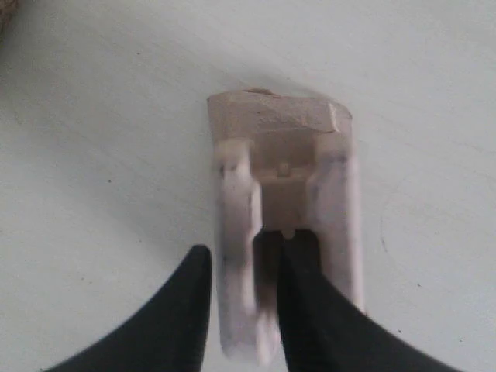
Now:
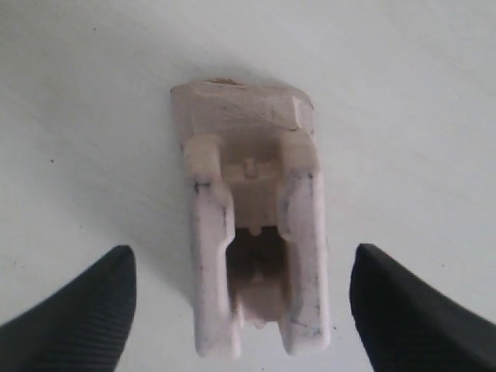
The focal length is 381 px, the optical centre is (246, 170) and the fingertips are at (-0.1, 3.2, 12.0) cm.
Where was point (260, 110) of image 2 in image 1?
[295, 114]
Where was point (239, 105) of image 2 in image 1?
[274, 109]
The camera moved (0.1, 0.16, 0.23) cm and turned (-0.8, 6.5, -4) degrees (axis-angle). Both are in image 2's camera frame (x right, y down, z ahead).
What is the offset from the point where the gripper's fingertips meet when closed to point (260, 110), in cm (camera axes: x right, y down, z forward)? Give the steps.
Same point in image 1: (295, 114)
Lens distortion: small
Without the rotation = (295, 114) rotated by (0.8, -6.5, 4) degrees = (256, 111)
Disparity in x = 256 - 260 = -4 px, too small to triangulate
Depth ≈ 16.1 cm
Right of the camera = (x - centre x) × depth / focal length = (260 - 246) × 16.1 / 381 = 0.6 cm
Down from the camera = (y - centre y) × depth / focal length = (110 - 170) × 16.1 / 381 = -2.5 cm
From the fingertips = (right, down, depth) - fingertips = (0.6, -2.5, 16.1) - (-0.1, 3.2, 12.0) = (0.7, -5.7, 4.1) cm
Would closing now pinch that exact spot? no
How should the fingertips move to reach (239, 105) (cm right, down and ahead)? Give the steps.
Same point in image 1: (274, 109)
Lens distortion: small
Without the rotation = (274, 109) rotated by (0.8, -6.5, 4) degrees = (235, 104)
Disparity in x = 235 - 239 = -4 px, too small to triangulate
Depth ≈ 16.2 cm
Right of the camera = (x - centre x) × depth / focal length = (239 - 246) × 16.2 / 381 = -0.3 cm
Down from the camera = (y - centre y) × depth / focal length = (105 - 170) × 16.2 / 381 = -2.8 cm
From the fingertips = (right, down, depth) - fingertips = (-0.3, -2.8, 16.2) - (-0.1, 3.2, 12.0) = (-0.2, -6.0, 4.2) cm
Would closing now pinch that exact spot? no
